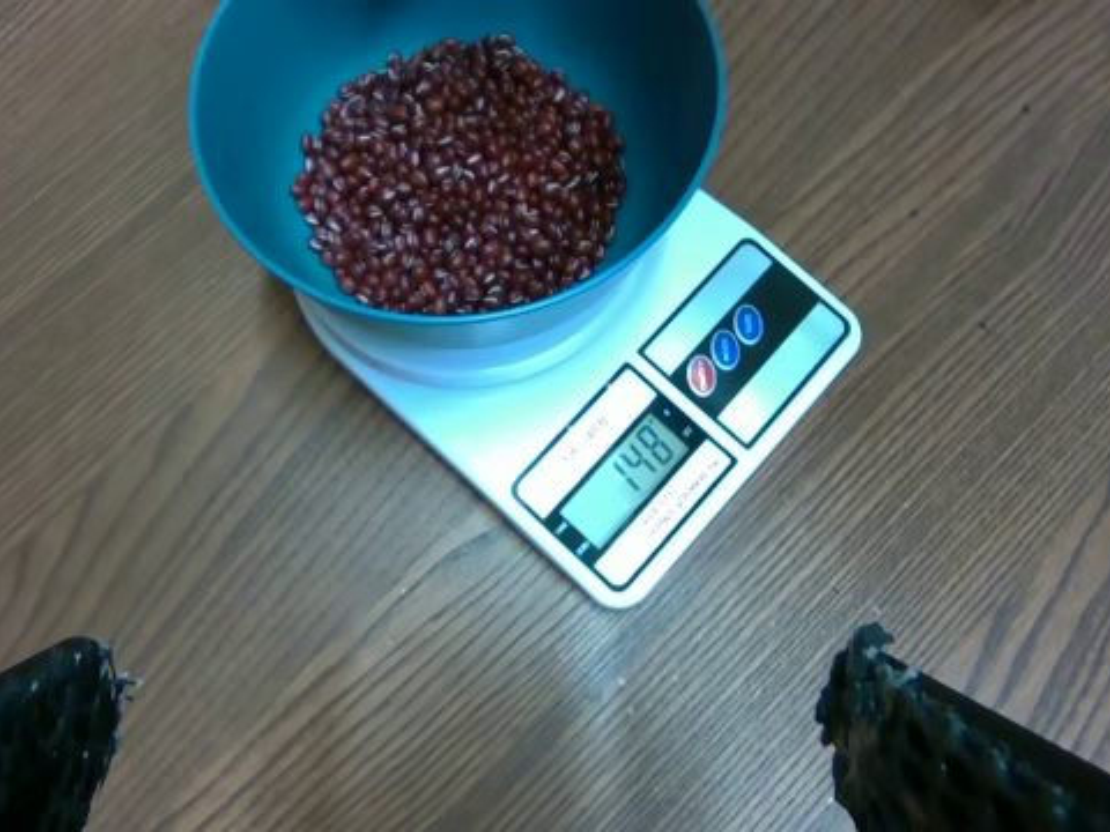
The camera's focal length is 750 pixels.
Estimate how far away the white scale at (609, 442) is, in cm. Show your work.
Real span ≈ 15.0 cm
Opposite edges: (453, 466), (705, 194)
Span in the image = √((705 − 453)² + (466 − 194)²) = 371 px
Depth = focal length × real span ÷ span in the image = 750 × 15.0 ÷ 371 = 30.3 cm
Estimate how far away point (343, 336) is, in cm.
27.9
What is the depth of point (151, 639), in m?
0.288
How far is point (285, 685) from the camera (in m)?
0.280
